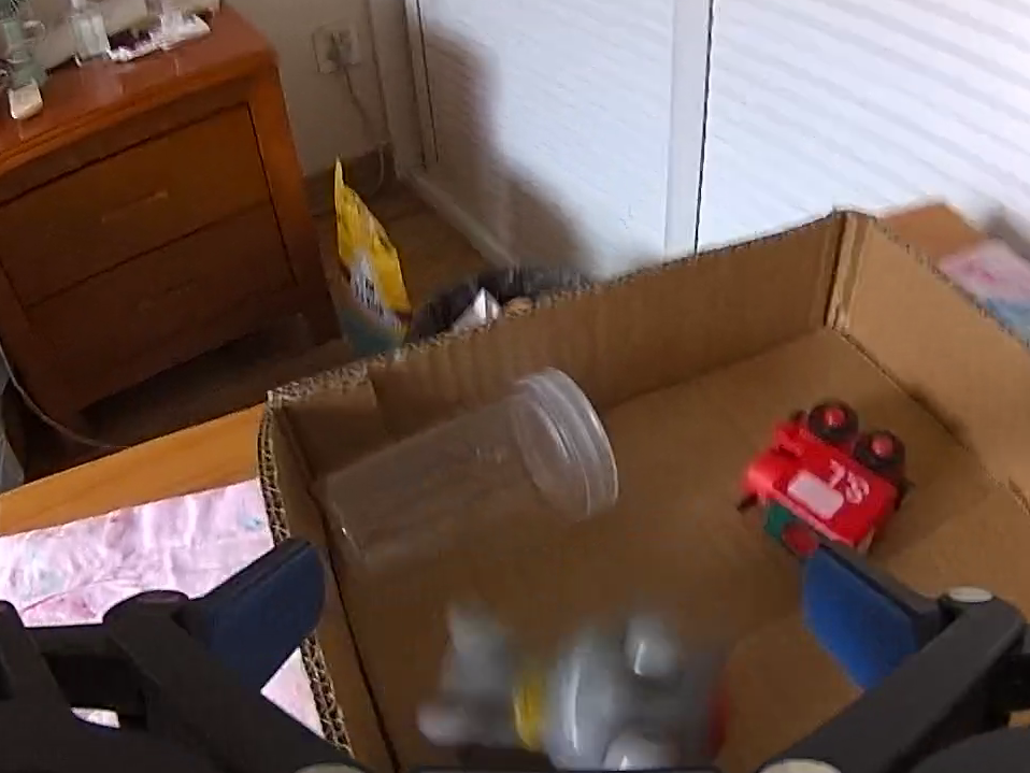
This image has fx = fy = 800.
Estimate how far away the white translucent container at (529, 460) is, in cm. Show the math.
Physical size ≈ 9.1 cm
Edge pixels: (338, 541), (603, 427)
Size in pixels = √((603 - 338)² + (541 - 427)²) = 288 px
Depth = focal length × physical size / size in pixels = 800 × 9.1 / 288 = 25.3 cm
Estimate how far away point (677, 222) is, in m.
0.866
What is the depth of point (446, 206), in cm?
147.2
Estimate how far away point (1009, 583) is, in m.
0.245
